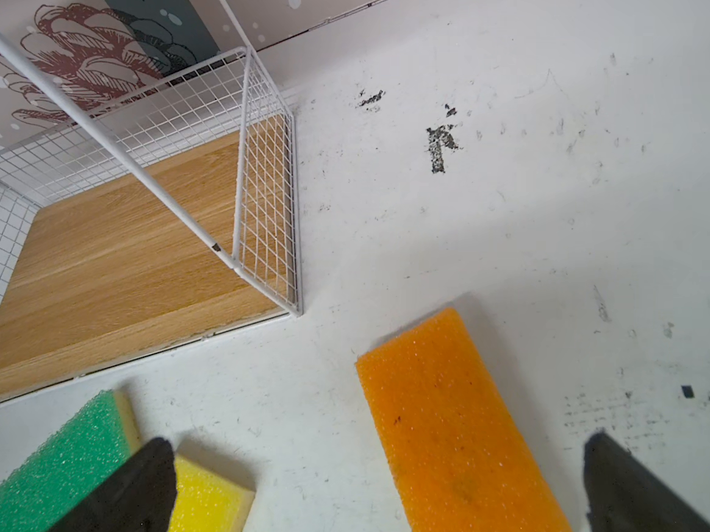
<question>If this image were projected onto a see-through screen, is the light green sponge seen at 93,443 on the right or left for viewers on the projector's side?</question>
<answer>Left.</answer>
<question>Which way, left or right in the camera's view, would the light green sponge seen at 93,443 move if kicked on the side turned toward the shelved orange sponge seen at 487,521?</question>
<answer>Left.</answer>
